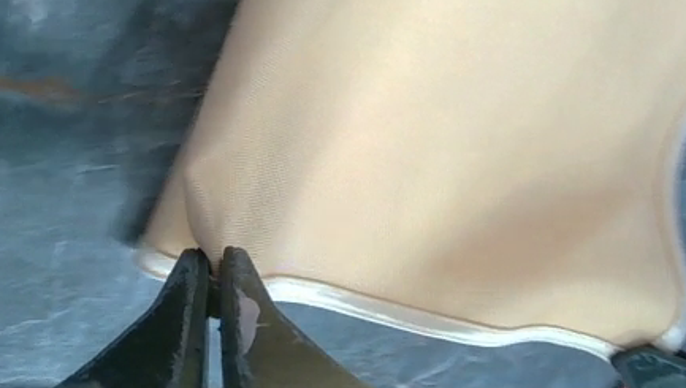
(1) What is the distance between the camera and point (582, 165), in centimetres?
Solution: 29
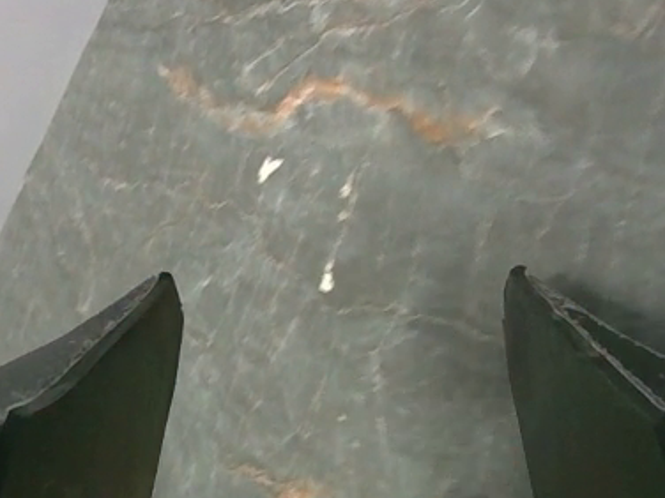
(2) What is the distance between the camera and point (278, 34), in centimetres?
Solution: 24
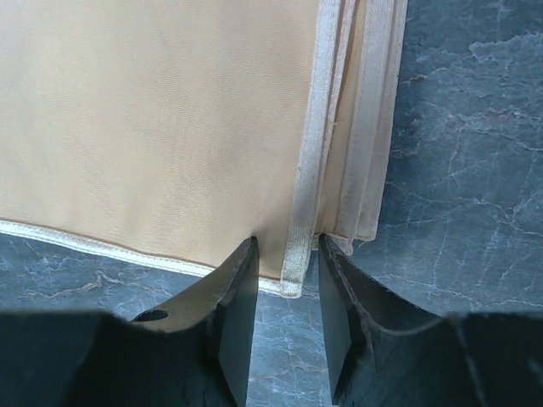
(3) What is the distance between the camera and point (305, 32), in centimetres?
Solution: 12
